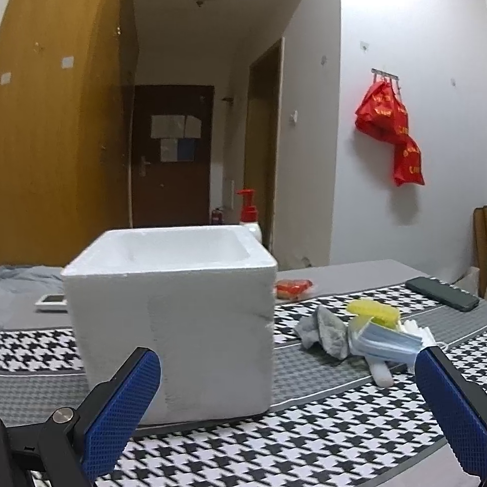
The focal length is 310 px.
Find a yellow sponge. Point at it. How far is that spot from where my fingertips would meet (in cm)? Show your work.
Where the fingertips would meet: at (286, 339), depth ≈ 13.1 cm
Yellow sponge: at (372, 311), depth ≈ 39.0 cm
Ahead = object depth − fingertip depth = 39.0 − 13.1 = 25.9 cm
Right of the fingertips ≈ 11.3 cm
Down from the fingertips ≈ 3.4 cm
Total distance = √(ahead² + right² + down²) = √(25.9² + 11.3² + 3.4²) = 28.5 cm
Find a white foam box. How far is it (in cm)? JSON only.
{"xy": [174, 311], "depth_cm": 22.6}
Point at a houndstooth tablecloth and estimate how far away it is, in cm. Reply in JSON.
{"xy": [285, 452], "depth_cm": 24.0}
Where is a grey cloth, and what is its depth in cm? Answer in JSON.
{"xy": [325, 331], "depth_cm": 40.7}
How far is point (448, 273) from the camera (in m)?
2.150
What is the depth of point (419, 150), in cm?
160.8
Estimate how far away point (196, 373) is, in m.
0.248
